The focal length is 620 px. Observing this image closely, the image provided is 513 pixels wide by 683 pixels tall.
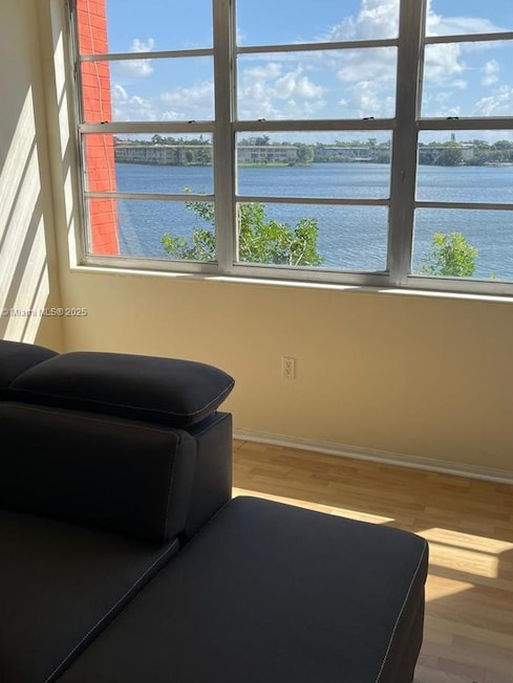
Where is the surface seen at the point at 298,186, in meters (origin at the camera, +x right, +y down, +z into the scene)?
(0.21, -0.77, 3.04)

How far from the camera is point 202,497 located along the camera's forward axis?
5.75 ft

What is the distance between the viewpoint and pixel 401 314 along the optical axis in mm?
2854

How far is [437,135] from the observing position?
272 cm

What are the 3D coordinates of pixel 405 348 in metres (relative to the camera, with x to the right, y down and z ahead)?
(0.70, 0.03, 2.88)

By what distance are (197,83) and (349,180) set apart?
3.09 feet

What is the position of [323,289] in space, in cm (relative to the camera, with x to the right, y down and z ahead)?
(32, -25, 297)

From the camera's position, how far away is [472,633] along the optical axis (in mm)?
1936

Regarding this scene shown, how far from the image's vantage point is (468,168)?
8.86 ft

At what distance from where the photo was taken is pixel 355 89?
282 centimetres

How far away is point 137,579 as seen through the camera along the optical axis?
58.4 inches

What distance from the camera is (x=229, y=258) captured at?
3.25 m

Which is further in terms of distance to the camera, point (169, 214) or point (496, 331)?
point (169, 214)

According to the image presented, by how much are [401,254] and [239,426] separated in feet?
4.08

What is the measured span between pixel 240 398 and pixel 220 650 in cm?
205

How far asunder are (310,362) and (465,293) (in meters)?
0.82

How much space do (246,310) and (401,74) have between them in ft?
4.37

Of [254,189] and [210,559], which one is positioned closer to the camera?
[210,559]

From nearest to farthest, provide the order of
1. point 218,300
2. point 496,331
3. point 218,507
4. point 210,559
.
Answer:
1. point 210,559
2. point 218,507
3. point 496,331
4. point 218,300

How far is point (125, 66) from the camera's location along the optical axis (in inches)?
128

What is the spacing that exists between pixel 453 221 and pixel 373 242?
384 mm

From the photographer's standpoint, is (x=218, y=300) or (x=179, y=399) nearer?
(x=179, y=399)

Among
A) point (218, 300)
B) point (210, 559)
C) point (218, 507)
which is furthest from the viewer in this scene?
point (218, 300)
